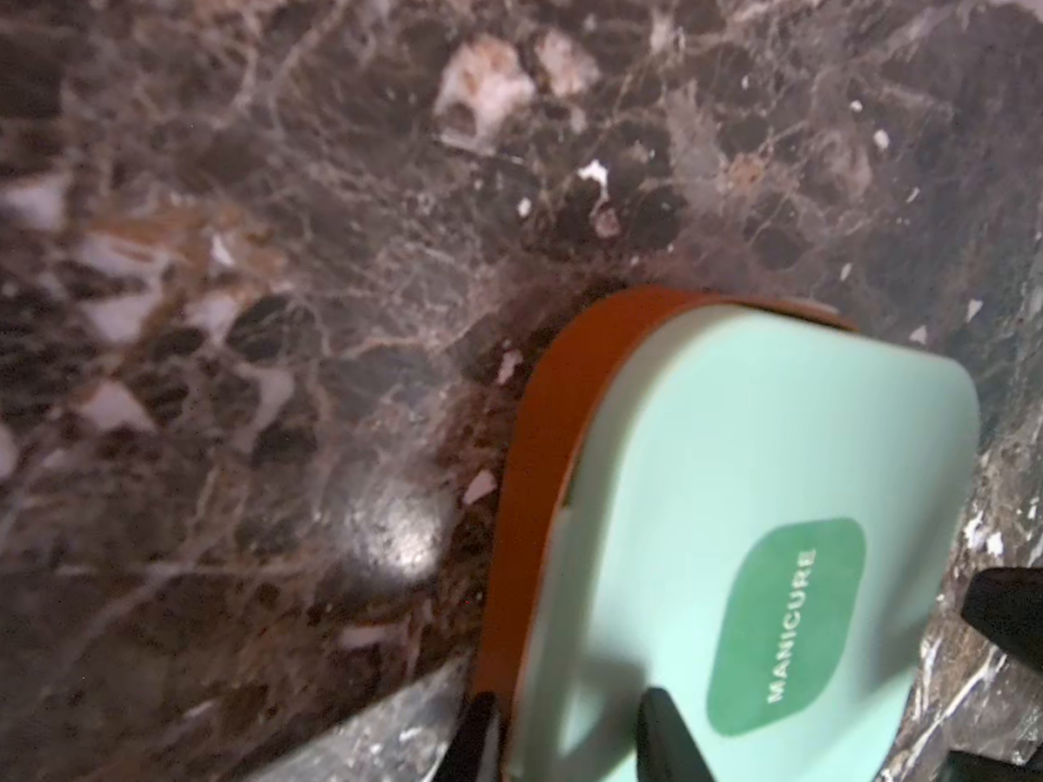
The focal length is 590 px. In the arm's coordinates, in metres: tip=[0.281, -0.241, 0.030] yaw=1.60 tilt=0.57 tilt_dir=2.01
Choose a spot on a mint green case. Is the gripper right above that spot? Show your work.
Mint green case: at (769, 489)
Spot straight below the gripper: (566, 721)
Gap right in the picture ≈ 0.035 m
Gap up in the picture ≈ 0.033 m
Picture right, in the arm's axes = (cos(yaw), sin(yaw)) = (cos(1.60), sin(1.60)) = (-0.029, 1.000)
Picture up, in the arm's axes = (-sin(yaw), cos(yaw)) = (-1.000, -0.029)
Move = gap right × picture right + gap up × picture up = 0.035 × (-0.029, 1.000) + 0.033 × (-1.000, -0.029) = (-0.034, 0.034) m
Target = tip + move = (0.281, -0.241) + (-0.034, 0.034) = (0.247, -0.207) m
Length of the move = √((-0.034)² + 0.034²) = 0.048 m
Lined up (within 0.02 m)? 0.048 ≥ 0.02, so no
